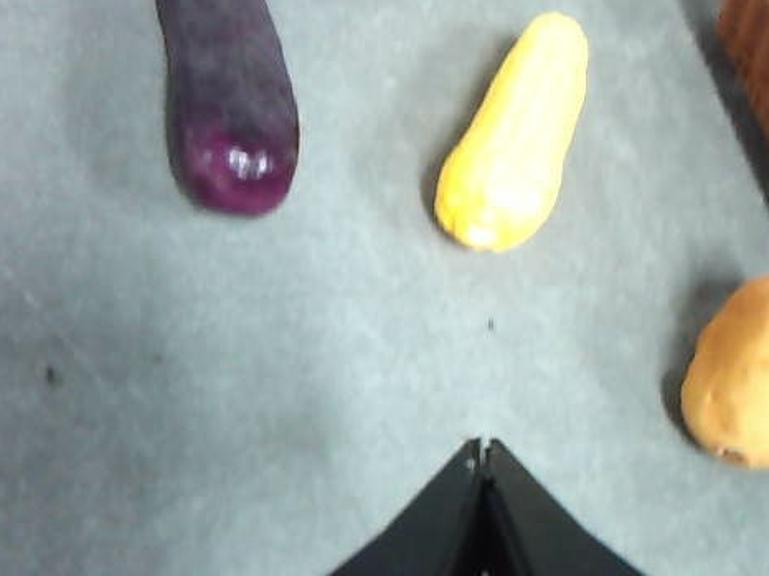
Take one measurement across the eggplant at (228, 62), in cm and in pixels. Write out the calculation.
Real span ≈ 3.7 cm
Edges: (167, 69), (283, 57)
Apparent span = sqrt((283 - 167)^2 + (69 - 57)^2) = 117 px
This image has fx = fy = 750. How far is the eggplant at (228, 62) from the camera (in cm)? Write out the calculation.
Distance = focal length * real span / apparent span = 750 * 3.7 / 117 = 23.7 cm
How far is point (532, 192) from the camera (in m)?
0.278
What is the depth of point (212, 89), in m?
0.233
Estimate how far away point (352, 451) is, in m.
0.244
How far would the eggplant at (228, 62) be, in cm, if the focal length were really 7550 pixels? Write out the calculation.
Distance = focal length * real span / apparent span = 7550 * 3.7 / 117 = 238.8 cm
